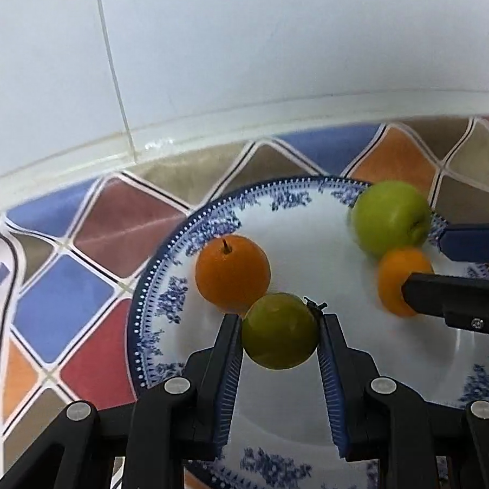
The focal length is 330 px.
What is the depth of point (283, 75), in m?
0.22
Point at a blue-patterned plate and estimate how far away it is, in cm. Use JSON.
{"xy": [281, 466], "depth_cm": 11.9}
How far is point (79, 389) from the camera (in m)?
0.15
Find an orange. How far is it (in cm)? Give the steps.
Location: (233, 273)
Endpoints: (210, 302), (254, 243)
Apparent span = sqrt((254 - 210)**2 + (302 - 243)**2) = 74 px
True span ~ 3.9 cm
Distance = focal length * true span / apparent span = 330 * 3.9 / 74 = 17.4 cm
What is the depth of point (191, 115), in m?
0.22
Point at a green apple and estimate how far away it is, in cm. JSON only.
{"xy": [392, 214], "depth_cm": 18.0}
